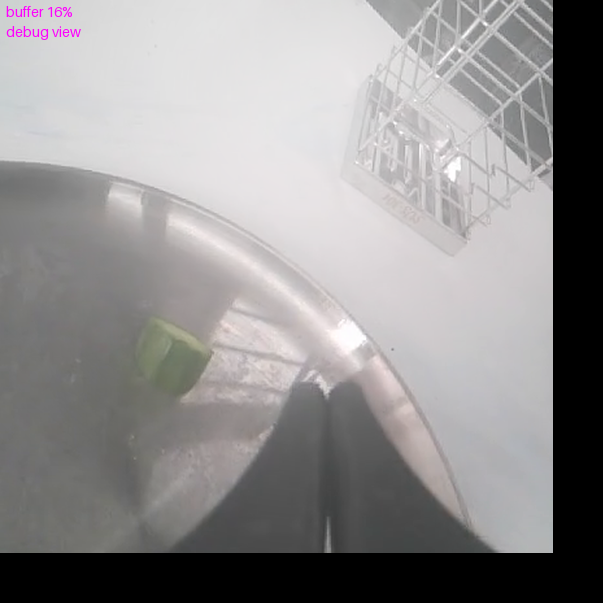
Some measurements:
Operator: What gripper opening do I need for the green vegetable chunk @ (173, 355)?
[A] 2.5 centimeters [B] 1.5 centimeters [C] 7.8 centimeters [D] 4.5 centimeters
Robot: A
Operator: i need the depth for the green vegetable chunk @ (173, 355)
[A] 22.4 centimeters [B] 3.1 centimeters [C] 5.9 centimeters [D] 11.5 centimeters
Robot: A
